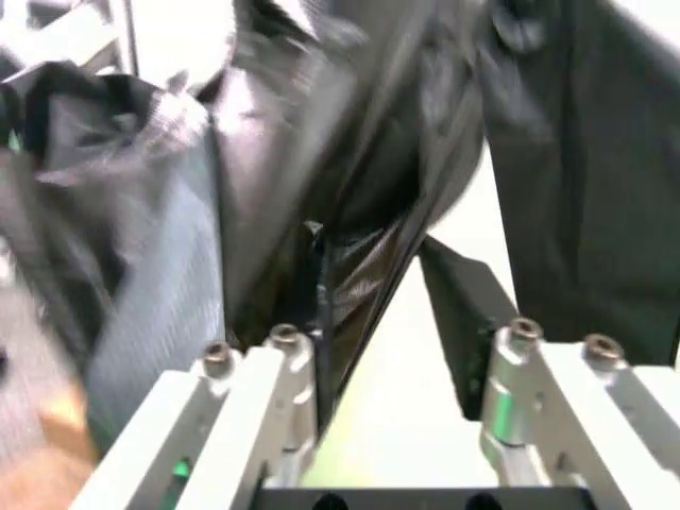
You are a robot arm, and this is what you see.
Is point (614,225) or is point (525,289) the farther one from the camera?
point (525,289)

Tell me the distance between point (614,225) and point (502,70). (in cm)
16.2

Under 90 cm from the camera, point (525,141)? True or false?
True.

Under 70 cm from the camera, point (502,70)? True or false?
True.

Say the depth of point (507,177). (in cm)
38.1

